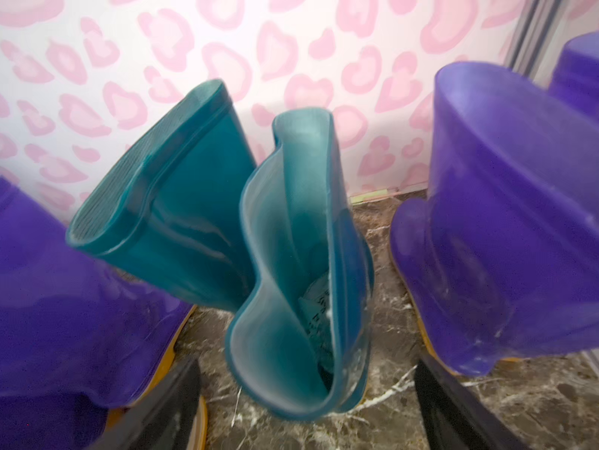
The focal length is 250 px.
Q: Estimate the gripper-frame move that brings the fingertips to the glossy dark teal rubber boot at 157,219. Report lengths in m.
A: 0.102 m to the left, 0.016 m up, 0.090 m forward
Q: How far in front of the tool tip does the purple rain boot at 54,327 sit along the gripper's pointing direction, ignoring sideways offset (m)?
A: 0.103 m
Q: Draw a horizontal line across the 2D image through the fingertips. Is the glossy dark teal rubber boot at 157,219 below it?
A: no
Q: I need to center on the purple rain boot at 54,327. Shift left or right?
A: left
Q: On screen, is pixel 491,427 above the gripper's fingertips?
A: no
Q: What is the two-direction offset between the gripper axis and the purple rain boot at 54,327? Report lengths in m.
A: 0.231 m to the left, 0.092 m down
